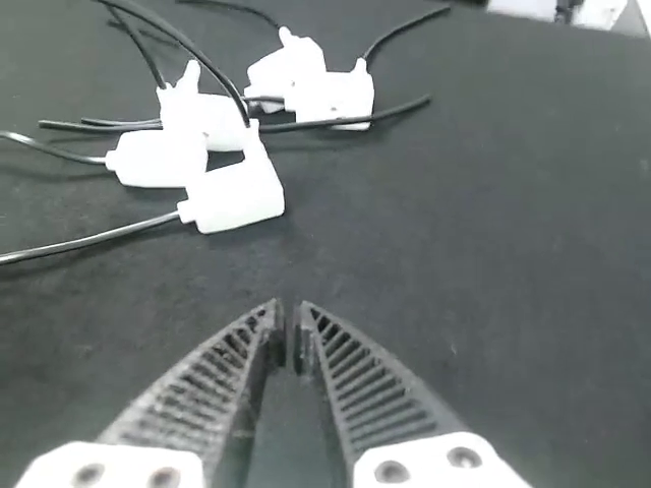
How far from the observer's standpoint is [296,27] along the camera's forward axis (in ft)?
1.127

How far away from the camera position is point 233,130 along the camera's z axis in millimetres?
281

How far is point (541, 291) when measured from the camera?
22.9cm

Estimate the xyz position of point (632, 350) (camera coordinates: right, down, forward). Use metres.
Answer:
(0.144, 0.053, 0.214)

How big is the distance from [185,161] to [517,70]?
9.13 inches

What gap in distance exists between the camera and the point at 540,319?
22.1 centimetres

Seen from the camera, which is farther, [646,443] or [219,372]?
[646,443]

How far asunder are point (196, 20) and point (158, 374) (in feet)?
0.867

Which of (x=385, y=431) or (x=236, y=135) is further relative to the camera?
(x=236, y=135)

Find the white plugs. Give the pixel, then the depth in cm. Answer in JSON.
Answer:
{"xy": [235, 196], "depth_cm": 24.1}

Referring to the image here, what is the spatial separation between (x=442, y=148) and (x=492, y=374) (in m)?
0.137

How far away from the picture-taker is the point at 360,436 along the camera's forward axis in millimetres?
84

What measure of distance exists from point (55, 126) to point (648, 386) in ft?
1.134

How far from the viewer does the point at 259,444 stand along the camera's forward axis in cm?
18.9

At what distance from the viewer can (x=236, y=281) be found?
0.230 m

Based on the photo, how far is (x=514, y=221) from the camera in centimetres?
25.2

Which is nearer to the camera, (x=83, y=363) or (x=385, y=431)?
(x=385, y=431)

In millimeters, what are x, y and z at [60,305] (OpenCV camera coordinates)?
(-123, 33, 221)
